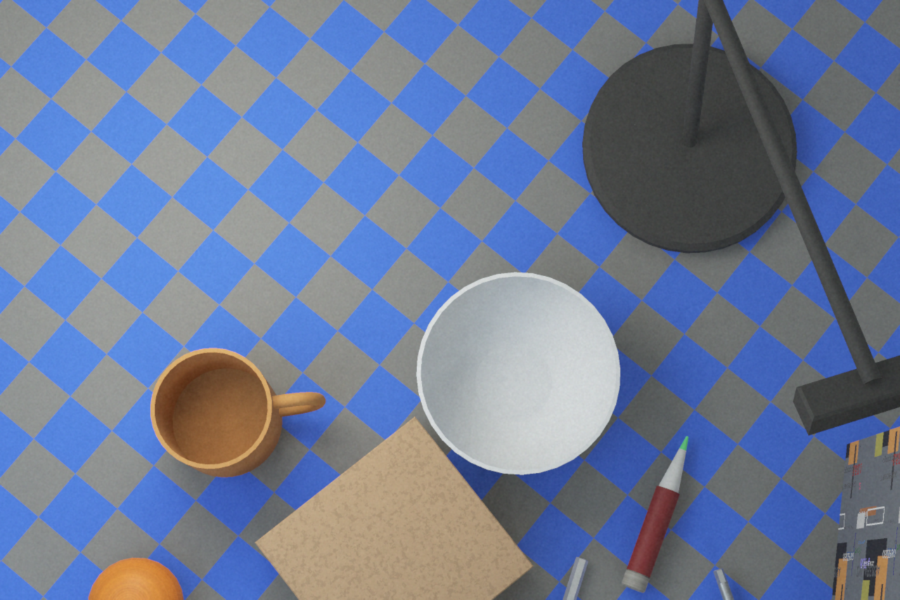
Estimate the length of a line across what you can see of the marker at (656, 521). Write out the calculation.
Real size ≈ 12.4 cm
Opposite edges: (632, 589), (687, 436)
Size in the image = √((687 - 632)² + (589 - 436)²) = 163 px
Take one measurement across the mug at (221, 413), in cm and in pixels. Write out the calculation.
Real size ≈ 10.4 cm
Opposite edges: (157, 382), (277, 441)
Size in the image = √((277 - 157)² + (441 - 382)²) = 134 px
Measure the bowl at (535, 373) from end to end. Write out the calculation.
Real size ≈ 15.0 cm
Opposite edges: (417, 373), (619, 373)
Size in the image = 619 - 417 = 202 px
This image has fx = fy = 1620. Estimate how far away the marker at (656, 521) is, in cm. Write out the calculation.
Depth = focal length · real size / size in the image = 1620 · 12.4 / 163 = 123.2 cm
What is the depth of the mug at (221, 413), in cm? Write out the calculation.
Depth = focal length · real size / size in the image = 1620 · 10.4 / 134 = 125.7 cm
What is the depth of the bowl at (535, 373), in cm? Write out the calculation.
Depth = focal length · real size / size in the image = 1620 · 15.0 / 202 = 120.3 cm
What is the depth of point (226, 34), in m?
1.302
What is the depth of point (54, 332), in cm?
125.7
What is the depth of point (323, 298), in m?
1.266
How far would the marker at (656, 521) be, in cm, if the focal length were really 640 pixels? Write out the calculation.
Depth = focal length · real size / size in the image = 640 · 12.4 / 163 = 48.7 cm
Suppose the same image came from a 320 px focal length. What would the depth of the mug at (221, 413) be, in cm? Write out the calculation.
Depth = focal length · real size / size in the image = 320 · 10.4 / 134 = 24.8 cm
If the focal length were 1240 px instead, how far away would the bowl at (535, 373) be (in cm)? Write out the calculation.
Depth = focal length · real size / size in the image = 1240 · 15.0 / 202 = 92.1 cm
